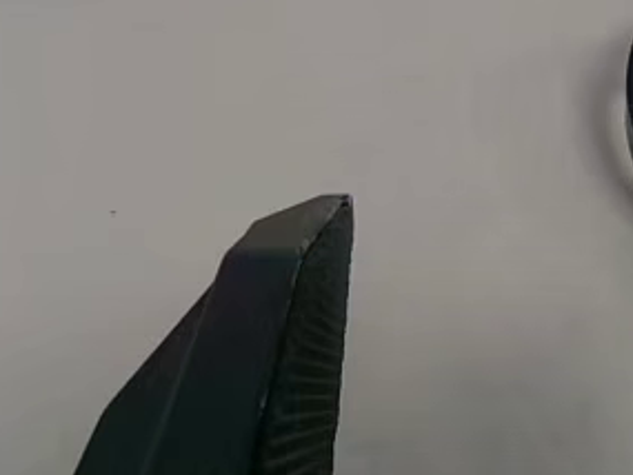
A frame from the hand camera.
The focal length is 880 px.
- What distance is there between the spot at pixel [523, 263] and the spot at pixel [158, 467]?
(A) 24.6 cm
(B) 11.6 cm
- B
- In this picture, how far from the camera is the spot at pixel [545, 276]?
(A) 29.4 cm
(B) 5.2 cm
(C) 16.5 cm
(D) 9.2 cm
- C
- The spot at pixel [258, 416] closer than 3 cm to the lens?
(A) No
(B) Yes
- A
